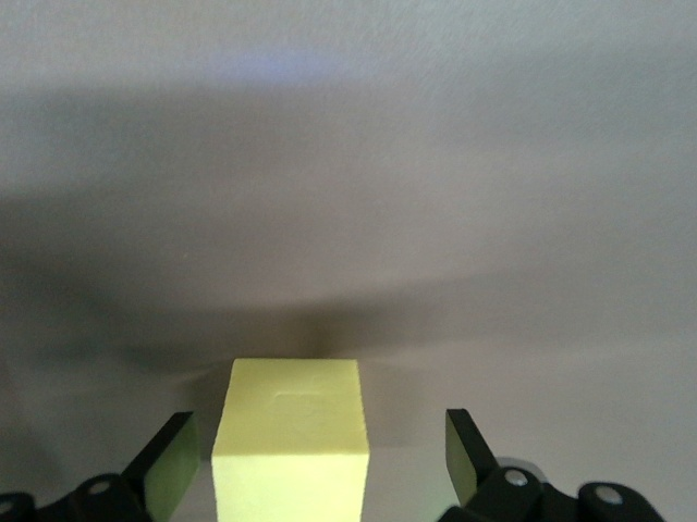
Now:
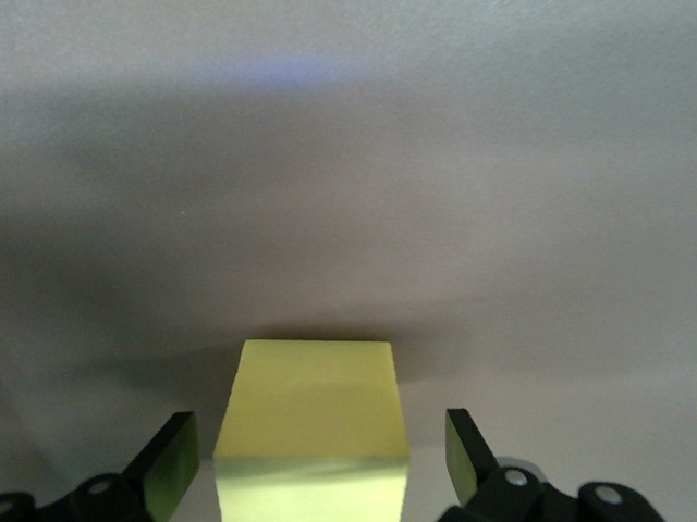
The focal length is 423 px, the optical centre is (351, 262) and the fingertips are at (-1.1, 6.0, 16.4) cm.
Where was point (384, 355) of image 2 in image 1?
[351, 370]
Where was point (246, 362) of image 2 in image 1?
[236, 378]
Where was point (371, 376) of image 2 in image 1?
[340, 388]
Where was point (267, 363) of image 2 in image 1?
[254, 378]
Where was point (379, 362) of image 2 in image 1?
[347, 376]
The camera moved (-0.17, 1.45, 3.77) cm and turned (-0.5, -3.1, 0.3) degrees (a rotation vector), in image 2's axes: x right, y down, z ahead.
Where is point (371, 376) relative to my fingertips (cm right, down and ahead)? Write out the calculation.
In image 1: (340, 388)
Lens distortion: small
With the camera's turn undone = (340, 388) rotated by (0.5, 3.1, -0.3) degrees = (364, 384)
Parallax in y = 384 − 376 = 8 px, too small to triangulate
Depth ≈ 15.9 cm
Right of the camera = (x − centre x) × depth ÷ focal length = (371 − 351) × 15.9 ÷ 423 = 0.8 cm
Down from the camera = (y − centre y) × depth ÷ focal length = (376 − 262) × 15.9 ÷ 423 = 4.3 cm
Offset = (right, down, depth) − fingertips = (0.8, 4.3, 15.9) − (-1.1, 6.0, 16.4) = (1.9, -1.7, -0.5) cm
Would closing now pinch that exact spot? maybe
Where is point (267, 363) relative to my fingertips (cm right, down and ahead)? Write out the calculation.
In image 1: (254, 378)
Lens distortion: small
With the camera's turn undone = (254, 378) rotated by (0.5, 3.1, -0.3) degrees = (279, 373)
Parallax in x = 279 − 267 = 12 px
Pixels from centre = 279 − 351 = -72 px
Depth = (focal length × move right − pixels from centre × move ahead) ÷ parallax = (423 × (-0.17) − (-72) × 3.77) ÷ 12 = (-71.91 − (-271.44)) ÷ 12 = 199.53 ÷ 12 = 16.6 cm
Right of the camera = (x − centre x) × depth ÷ focal length = (267 − 351) × 16.6 ÷ 423 = -3.3 cm
Down from the camera = (y − centre y) × depth ÷ focal length = (363 − 262) × 16.6 ÷ 423 = 4.0 cm
Offset = (right, down, depth) − fingertips = (-3.3, 4.0, 16.6) − (-1.1, 6.0, 16.4) = (-2.2, -2.0, 0.2) cm
Would closing now pinch that exact spot? no
